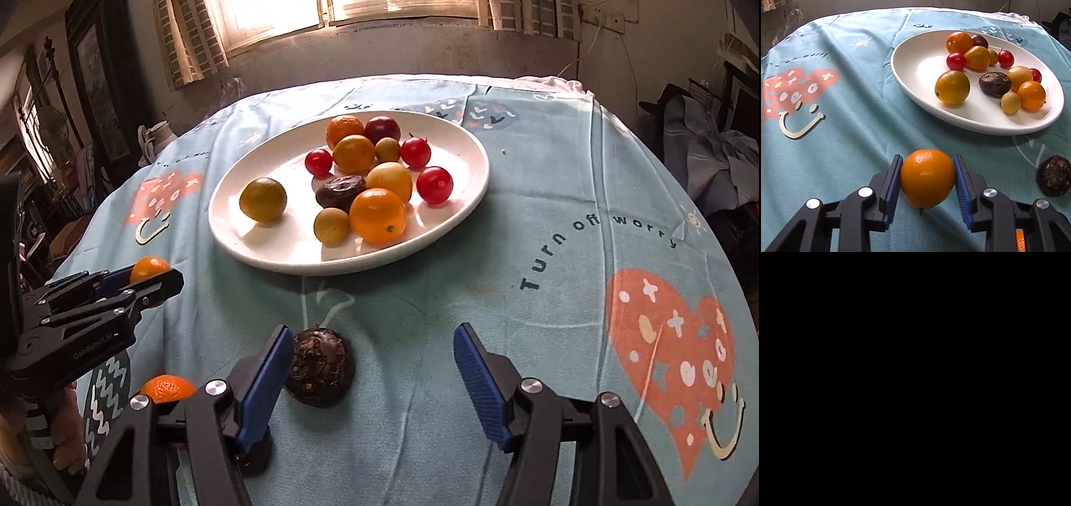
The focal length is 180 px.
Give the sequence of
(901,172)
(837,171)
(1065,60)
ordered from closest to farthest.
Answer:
(901,172) < (837,171) < (1065,60)

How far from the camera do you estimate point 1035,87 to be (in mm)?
179

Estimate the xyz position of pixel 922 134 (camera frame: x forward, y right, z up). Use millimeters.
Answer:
(175, 7, -9)

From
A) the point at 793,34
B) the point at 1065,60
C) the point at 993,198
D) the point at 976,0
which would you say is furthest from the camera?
the point at 976,0

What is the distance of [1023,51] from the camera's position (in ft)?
0.88

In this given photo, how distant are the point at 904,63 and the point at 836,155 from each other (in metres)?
0.15

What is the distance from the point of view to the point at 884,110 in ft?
0.62

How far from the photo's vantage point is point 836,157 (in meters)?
0.16

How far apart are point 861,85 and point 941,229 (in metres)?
0.18

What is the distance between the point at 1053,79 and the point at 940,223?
0.847 ft

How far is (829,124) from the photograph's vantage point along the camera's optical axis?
0.19 meters

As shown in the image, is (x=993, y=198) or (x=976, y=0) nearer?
(x=993, y=198)

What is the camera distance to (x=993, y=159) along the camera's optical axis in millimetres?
163

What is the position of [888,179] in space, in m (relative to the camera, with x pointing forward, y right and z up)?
(0.094, -0.015, -0.029)

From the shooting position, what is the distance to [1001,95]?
0.677ft

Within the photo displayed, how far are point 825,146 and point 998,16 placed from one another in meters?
0.66

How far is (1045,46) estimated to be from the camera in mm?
323

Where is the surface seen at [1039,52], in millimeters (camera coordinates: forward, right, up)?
(301, 273, 161)

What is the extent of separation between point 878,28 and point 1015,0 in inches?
40.15

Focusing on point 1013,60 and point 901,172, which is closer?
point 901,172

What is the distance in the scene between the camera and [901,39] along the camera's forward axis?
318 millimetres

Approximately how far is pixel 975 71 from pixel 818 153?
0.802 feet

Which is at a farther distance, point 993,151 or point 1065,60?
point 1065,60
